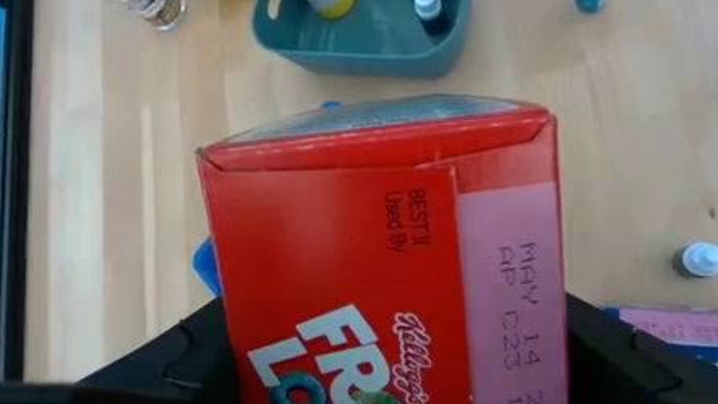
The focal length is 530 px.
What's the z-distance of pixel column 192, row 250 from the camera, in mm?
437 millimeters.
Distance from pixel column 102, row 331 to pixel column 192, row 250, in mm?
114 millimeters.
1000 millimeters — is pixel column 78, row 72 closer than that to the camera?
Yes.
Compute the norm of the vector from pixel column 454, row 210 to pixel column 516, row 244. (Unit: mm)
9 millimeters.
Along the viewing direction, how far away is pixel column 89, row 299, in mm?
466 millimeters.
